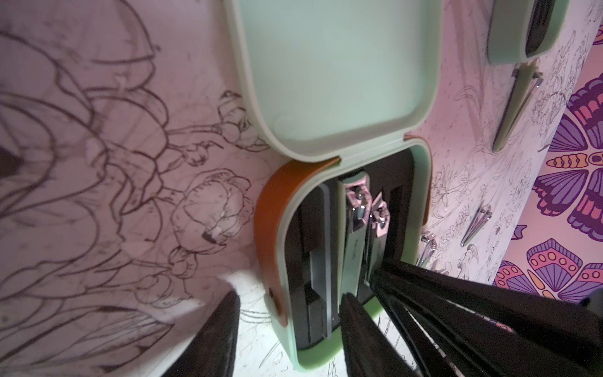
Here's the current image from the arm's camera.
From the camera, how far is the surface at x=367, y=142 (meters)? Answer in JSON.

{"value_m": 0.087}

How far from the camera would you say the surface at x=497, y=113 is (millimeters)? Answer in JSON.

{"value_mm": 218}

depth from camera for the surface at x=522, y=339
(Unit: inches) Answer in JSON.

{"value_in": 3.4}

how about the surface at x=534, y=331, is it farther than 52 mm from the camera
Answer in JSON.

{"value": true}

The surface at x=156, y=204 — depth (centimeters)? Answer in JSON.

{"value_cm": 6.9}

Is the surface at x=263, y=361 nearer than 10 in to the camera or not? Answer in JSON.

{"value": true}

